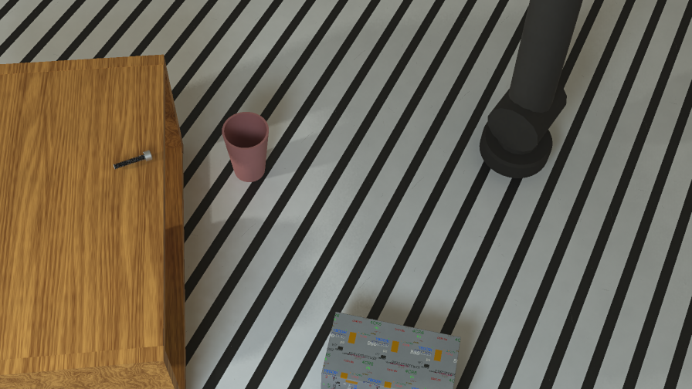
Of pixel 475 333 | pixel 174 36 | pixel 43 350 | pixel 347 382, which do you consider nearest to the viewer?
pixel 43 350

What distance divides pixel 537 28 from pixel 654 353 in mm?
468

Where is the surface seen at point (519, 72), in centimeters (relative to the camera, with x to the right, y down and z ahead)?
(23.4, -16.5, 118.8)

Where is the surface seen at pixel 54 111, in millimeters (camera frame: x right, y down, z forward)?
(-370, -105, 1118)

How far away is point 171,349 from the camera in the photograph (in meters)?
1.156

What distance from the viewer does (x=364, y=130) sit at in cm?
137.5

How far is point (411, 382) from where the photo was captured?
1.094 metres

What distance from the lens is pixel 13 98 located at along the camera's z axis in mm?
1126

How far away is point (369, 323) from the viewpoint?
44.62 inches

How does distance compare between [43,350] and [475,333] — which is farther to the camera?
[475,333]

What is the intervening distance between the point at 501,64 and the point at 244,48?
42.5 centimetres

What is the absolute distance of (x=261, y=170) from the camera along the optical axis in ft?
4.279

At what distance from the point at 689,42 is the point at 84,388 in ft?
3.658

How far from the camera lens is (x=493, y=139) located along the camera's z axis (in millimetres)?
1330

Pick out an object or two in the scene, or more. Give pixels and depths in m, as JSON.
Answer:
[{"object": "bolt", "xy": [134, 160], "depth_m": 1.073}, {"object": "cup", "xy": [245, 136], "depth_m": 1.300}]

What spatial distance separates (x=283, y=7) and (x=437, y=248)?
1.712ft

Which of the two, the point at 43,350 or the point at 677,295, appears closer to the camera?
the point at 43,350

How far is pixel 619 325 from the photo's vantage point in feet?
3.982
